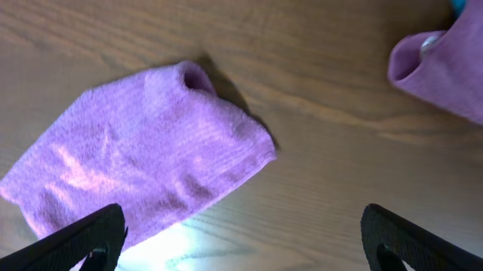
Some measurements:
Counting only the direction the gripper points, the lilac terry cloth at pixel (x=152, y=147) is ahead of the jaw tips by 16 cm.
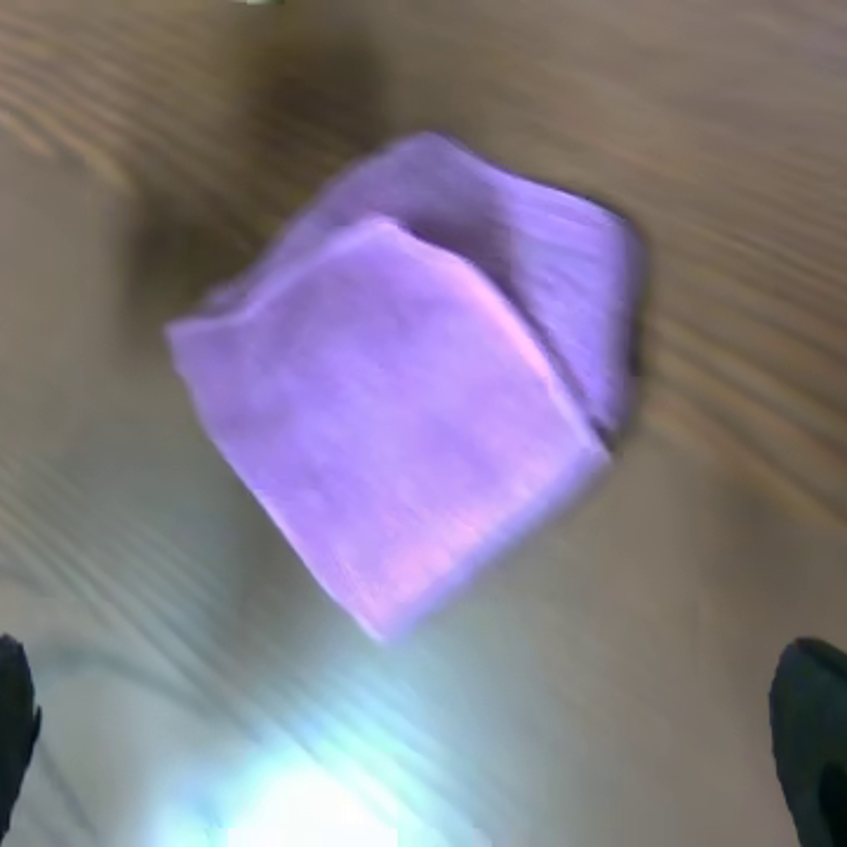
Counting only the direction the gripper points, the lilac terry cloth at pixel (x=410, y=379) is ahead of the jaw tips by 19 cm.
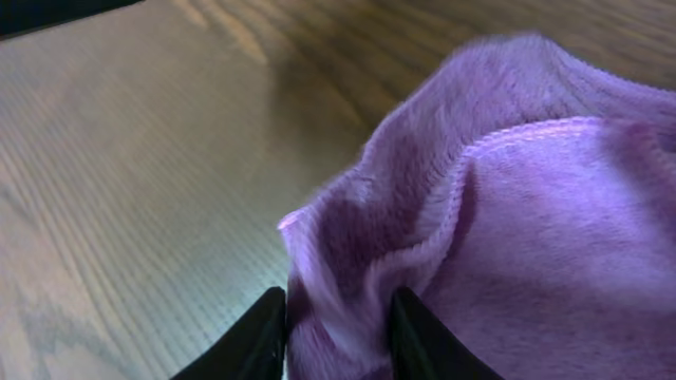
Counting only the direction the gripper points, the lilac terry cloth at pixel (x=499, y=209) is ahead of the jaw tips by 4 cm.
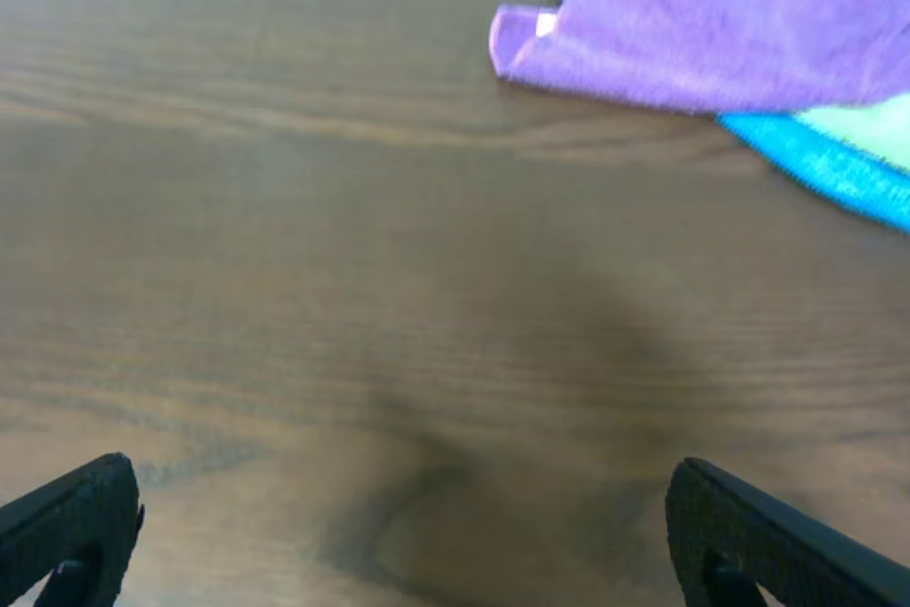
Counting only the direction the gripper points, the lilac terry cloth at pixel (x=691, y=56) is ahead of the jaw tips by 28 cm.
